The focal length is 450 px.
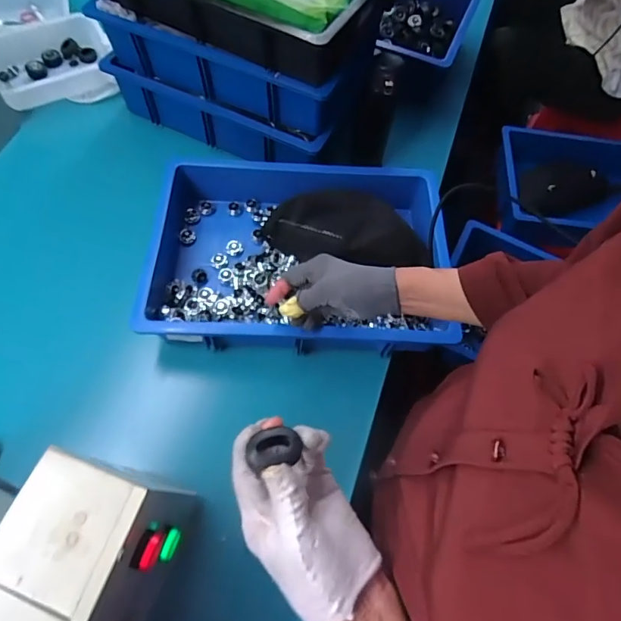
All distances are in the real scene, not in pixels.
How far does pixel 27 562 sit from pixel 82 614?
0.171 ft

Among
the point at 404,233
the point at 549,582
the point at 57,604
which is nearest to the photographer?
the point at 549,582

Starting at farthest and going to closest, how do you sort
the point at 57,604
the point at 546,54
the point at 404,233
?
the point at 546,54
the point at 404,233
the point at 57,604

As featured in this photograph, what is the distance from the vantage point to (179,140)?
2.797ft

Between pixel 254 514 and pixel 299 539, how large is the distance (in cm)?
4.9

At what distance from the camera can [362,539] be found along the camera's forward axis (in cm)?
35.9

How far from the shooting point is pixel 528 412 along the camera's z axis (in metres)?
0.255

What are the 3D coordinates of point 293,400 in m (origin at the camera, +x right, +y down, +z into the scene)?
(-0.027, 0.137, 0.719)

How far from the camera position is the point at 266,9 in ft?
1.801

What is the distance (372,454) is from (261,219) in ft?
1.466

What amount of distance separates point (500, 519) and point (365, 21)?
690 millimetres

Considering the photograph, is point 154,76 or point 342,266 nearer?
point 342,266

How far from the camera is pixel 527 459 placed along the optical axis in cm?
24.1

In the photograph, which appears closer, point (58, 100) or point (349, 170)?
point (349, 170)

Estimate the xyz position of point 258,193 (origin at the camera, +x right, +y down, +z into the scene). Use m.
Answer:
(-0.091, -0.207, 0.769)

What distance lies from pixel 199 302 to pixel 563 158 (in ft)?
3.344

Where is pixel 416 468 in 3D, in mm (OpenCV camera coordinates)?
(83, 121, 364)

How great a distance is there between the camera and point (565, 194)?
111.2 centimetres

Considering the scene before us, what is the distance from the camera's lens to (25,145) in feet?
2.733

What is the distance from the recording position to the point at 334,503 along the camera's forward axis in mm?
378

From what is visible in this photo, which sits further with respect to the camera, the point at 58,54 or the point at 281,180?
the point at 58,54

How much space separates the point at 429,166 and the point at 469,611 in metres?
0.947

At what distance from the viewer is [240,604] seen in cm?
56.7
